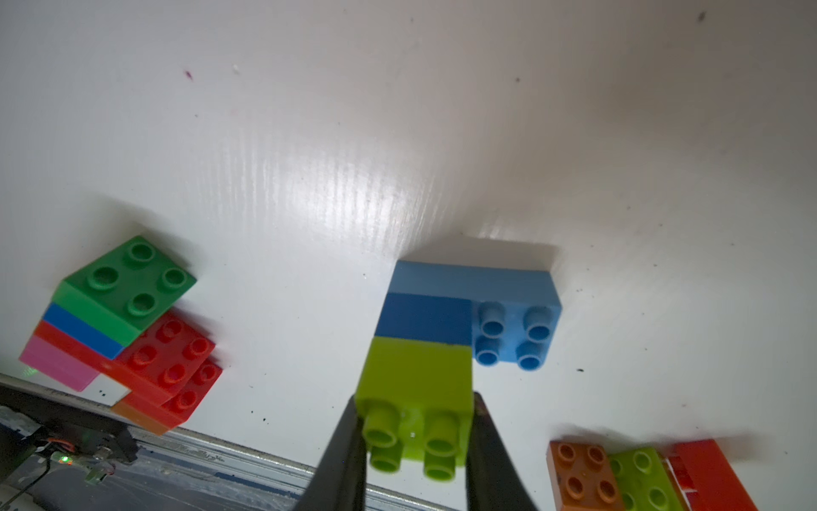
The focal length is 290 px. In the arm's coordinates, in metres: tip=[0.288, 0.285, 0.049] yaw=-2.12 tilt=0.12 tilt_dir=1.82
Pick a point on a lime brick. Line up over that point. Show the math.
Lime brick: pixel (415, 375)
Where the gripper would land: (423, 312)
Offset right in the image ≈ 0.000 m
Offset up in the image ≈ 0.023 m (measured parallel to the ground, though from here the point appears below the landing spot)
Image right, in the arm's axes = (cos(yaw), sin(yaw)) = (cos(-2.12), sin(-2.12)) = (-0.522, -0.853)
Image up, in the arm's axes = (-sin(yaw), cos(yaw)) = (0.853, -0.522)
Move = offset right × image right + offset up × image up = 0.000 × (-0.522, -0.853) + 0.023 × (0.853, -0.522) = (0.020, -0.012) m
Target = tip + move = (0.288, 0.285) + (0.020, -0.012) = (0.308, 0.273) m
Distance to move = √(0.020² + (-0.012)²) = 0.023 m
Lined up to begin with (within 0.02 m)? 0.023 ≥ 0.02, so no
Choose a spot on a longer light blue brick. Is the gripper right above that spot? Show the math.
Longer light blue brick: pixel (473, 277)
Where the gripper would land: (423, 312)
Offset right in the image ≈ 0.019 m
Offset up in the image ≈ 0.026 m
Image right, in the arm's axes = (cos(yaw), sin(yaw)) = (cos(-2.12), sin(-2.12)) = (-0.522, -0.853)
Image up, in the arm's axes = (-sin(yaw), cos(yaw)) = (0.853, -0.522)
Move = offset right × image right + offset up × image up = 0.019 × (-0.522, -0.853) + 0.026 × (0.853, -0.522) = (0.012, -0.030) m
Target = tip + move = (0.288, 0.285) + (0.012, -0.030) = (0.300, 0.255) m
Distance to move = √(0.012² + (-0.030)²) = 0.032 m
Lined up (within 0.02 m)? 0.032 ≥ 0.02, so no
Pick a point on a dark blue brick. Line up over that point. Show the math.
Dark blue brick: pixel (424, 318)
Where the gripper would land: (423, 312)
Offset right in the image ≈ 0.001 m
Offset up in the image ≈ 0.025 m (measured parallel to the ground, though from here the point appears below the landing spot)
Image right, in the arm's axes = (cos(yaw), sin(yaw)) = (cos(-2.12), sin(-2.12)) = (-0.522, -0.853)
Image up, in the arm's axes = (-sin(yaw), cos(yaw)) = (0.853, -0.522)
Move = offset right × image right + offset up × image up = 0.001 × (-0.522, -0.853) + 0.025 × (0.853, -0.522) = (0.021, -0.014) m
Target = tip + move = (0.288, 0.285) + (0.021, -0.014) = (0.309, 0.271) m
Distance to move = √(0.021² + (-0.014)²) = 0.025 m
Lined up to begin with (within 0.02 m)? 0.025 ≥ 0.02, so no
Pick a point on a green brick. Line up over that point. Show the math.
Green brick: pixel (128, 283)
Where the gripper would land: (423, 312)
Offset right in the image ≈ -0.125 m
Offset up in the image ≈ 0.017 m
Image right, in the arm's axes = (cos(yaw), sin(yaw)) = (cos(-2.12), sin(-2.12)) = (-0.522, -0.853)
Image up, in the arm's axes = (-sin(yaw), cos(yaw)) = (0.853, -0.522)
Move = offset right × image right + offset up × image up = -0.125 × (-0.522, -0.853) + 0.017 × (0.853, -0.522) = (0.080, 0.098) m
Target = tip + move = (0.288, 0.285) + (0.080, 0.098) = (0.368, 0.383) m
Distance to move = √(0.080² + 0.098²) = 0.127 m
Lined up to begin with (within 0.02 m)? 0.127 ≥ 0.02, so no
